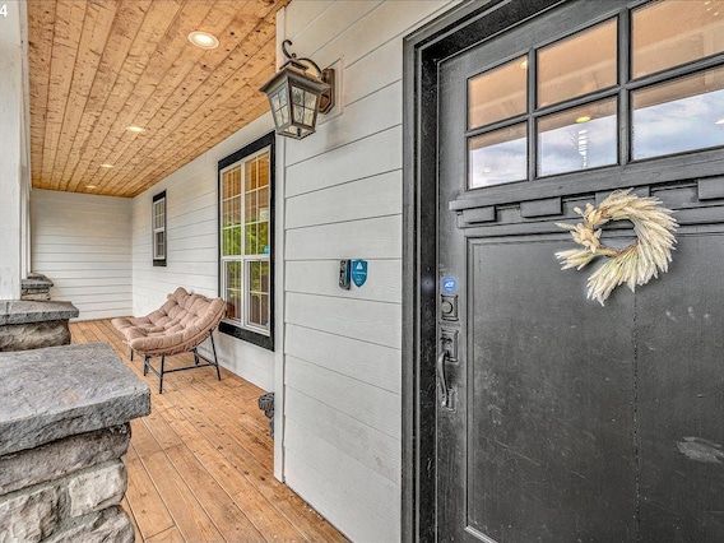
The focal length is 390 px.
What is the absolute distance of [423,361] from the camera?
1474 mm

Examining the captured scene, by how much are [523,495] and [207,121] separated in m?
4.09

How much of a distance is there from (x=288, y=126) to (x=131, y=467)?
7.69ft

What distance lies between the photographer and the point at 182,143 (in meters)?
4.64

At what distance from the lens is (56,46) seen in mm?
2525

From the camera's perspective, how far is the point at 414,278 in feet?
4.82

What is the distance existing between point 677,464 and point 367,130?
151 cm

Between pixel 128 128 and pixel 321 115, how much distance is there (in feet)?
10.6

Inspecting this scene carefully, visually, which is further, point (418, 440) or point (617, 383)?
point (418, 440)

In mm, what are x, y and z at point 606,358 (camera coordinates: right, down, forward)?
(683, 244, 1096)

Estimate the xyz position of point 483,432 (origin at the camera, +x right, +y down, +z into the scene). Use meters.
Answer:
(0.43, 0.57, 1.37)

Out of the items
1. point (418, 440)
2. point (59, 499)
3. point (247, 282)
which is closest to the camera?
point (59, 499)

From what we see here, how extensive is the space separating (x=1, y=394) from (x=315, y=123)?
1548mm

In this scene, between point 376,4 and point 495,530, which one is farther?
point 376,4

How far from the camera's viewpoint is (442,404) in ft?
4.83

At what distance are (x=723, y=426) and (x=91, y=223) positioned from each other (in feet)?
32.1

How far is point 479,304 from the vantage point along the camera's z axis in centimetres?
138

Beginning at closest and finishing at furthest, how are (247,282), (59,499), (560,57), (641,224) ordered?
(59,499) < (641,224) < (560,57) < (247,282)

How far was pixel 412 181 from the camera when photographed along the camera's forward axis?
4.82 ft

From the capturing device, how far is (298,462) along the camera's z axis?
215 cm

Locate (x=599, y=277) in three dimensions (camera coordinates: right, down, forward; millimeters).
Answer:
(659, 16, 1086)

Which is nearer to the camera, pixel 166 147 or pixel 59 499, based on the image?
pixel 59 499

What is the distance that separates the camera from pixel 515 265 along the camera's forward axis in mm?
1282
